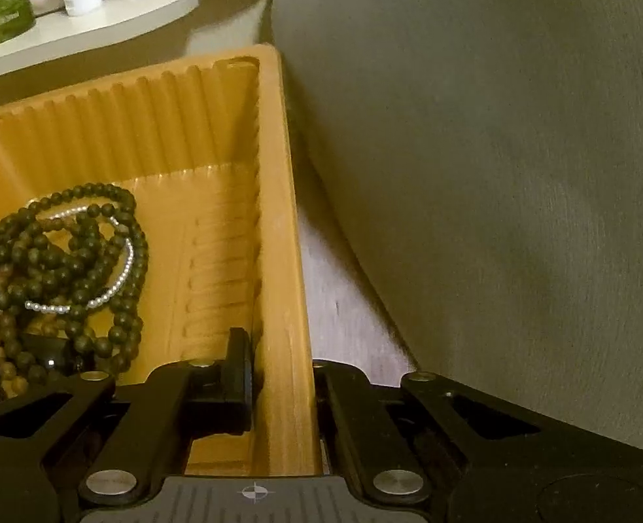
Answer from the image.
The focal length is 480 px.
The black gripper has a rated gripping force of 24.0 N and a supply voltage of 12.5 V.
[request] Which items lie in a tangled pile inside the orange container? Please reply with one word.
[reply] Beads
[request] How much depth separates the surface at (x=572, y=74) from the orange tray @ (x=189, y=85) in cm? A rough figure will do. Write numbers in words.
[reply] Fifteen centimetres
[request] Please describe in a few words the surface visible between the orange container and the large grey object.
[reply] A pale, smooth surface
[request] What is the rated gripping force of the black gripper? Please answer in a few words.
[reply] 24.0 N
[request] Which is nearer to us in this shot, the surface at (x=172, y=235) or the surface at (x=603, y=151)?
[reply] The surface at (x=603, y=151)
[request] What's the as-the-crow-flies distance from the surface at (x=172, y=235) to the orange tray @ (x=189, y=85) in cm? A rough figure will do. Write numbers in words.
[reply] Nine centimetres
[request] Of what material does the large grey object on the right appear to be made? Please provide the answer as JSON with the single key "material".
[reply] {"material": "fabric"}
